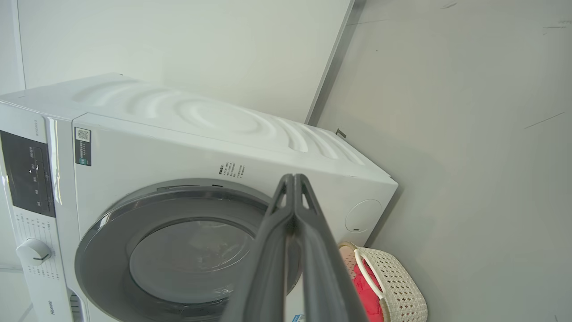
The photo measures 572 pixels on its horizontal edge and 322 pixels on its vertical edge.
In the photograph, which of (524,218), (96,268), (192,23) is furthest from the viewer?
(192,23)

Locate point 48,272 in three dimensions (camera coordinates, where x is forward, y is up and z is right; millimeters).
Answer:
(475, -220, -556)

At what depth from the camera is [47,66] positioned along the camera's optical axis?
0.73 m

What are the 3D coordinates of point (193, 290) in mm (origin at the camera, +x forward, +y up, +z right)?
(592, -307, -254)

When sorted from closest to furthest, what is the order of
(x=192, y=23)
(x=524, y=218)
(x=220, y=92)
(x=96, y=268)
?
(x=524, y=218)
(x=96, y=268)
(x=192, y=23)
(x=220, y=92)

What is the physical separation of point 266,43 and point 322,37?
0.23m

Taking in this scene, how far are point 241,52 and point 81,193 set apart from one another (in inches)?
28.42

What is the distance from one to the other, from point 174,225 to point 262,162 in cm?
23.0

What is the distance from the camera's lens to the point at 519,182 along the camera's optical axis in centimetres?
36.4

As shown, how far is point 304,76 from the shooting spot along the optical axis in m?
0.93

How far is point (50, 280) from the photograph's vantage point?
0.48 m

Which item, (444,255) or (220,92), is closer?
(444,255)

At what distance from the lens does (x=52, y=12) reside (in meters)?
0.66

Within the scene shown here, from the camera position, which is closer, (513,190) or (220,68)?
(513,190)

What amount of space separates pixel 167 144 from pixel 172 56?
604mm

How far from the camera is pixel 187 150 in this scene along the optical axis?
403 millimetres

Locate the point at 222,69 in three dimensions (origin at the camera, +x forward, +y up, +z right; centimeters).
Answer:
(86.4, 43.8, -25.3)

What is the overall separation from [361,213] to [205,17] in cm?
84.8

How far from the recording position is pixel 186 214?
1.430 ft

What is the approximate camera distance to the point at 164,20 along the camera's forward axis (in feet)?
2.43

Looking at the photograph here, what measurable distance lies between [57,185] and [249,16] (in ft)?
2.59

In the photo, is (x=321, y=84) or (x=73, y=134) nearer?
(x=73, y=134)

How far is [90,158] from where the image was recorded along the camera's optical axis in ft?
1.22
